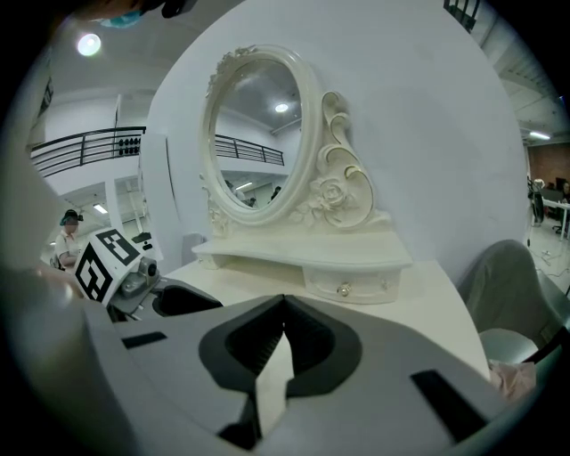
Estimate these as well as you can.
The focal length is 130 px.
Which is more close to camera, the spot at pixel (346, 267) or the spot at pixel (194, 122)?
The spot at pixel (346, 267) sits closer.

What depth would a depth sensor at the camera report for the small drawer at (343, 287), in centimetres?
It's roughly 19.9cm from the lens.

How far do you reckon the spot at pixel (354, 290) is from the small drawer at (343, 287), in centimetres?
Approximately 1.9cm.

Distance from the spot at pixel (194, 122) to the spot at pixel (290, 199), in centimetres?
82.3cm

